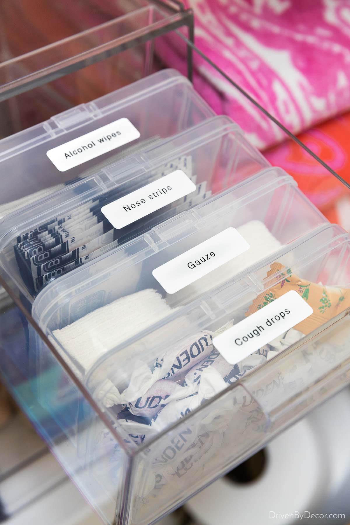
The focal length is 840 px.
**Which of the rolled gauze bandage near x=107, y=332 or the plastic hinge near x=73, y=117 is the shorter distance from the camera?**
The rolled gauze bandage is in front.

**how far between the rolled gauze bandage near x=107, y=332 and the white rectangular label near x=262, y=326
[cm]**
They're about 6.6 centimetres apart.

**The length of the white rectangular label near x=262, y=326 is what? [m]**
My estimate is 0.042 metres.

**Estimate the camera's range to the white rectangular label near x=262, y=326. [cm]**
About 35.5 centimetres.

